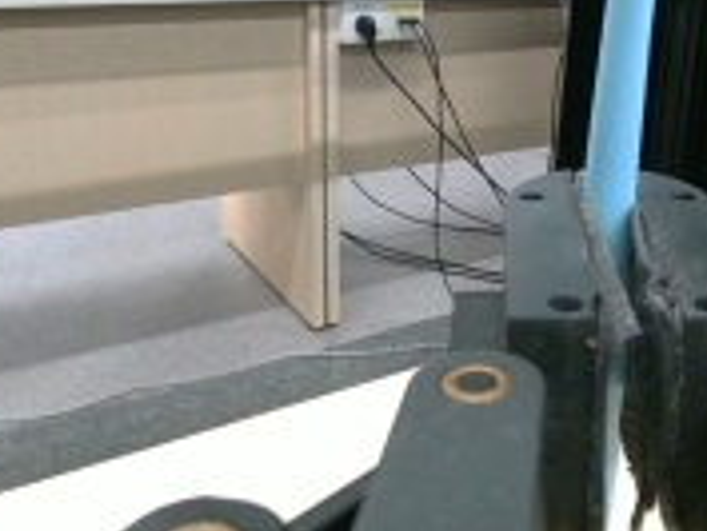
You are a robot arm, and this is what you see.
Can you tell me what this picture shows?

A dark grey robot gripper is in the foreground of an indoor space, with wooden furniture, a carpeted floor and black cables behind it.

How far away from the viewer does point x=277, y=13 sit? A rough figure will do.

1.5 m or so.

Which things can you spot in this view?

I can see a grey gripper, a light blue rod-like object, wooden panels, black cables, a power outlet, a white surface and a grey floor.

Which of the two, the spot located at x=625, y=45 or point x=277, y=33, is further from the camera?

Point x=277, y=33, it's more distant.

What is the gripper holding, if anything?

A light blue rod-like object

